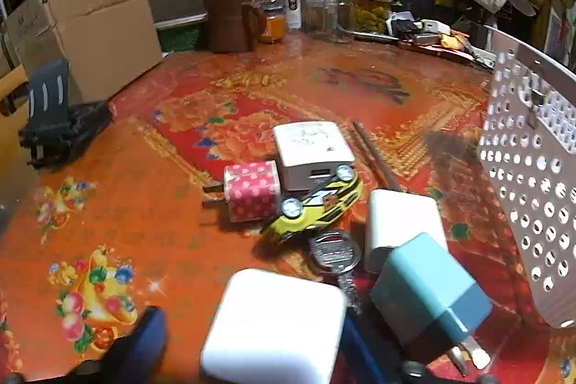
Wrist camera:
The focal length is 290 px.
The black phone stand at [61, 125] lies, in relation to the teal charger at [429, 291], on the left side of it in the image.
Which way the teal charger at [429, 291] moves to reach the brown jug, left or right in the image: left.
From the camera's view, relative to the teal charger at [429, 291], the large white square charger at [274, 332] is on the left.
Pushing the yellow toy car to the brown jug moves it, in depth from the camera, farther
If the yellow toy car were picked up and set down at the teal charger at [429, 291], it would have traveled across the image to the right.
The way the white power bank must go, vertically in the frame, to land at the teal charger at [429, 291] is down.
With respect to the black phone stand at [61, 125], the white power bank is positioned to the right in the frame.
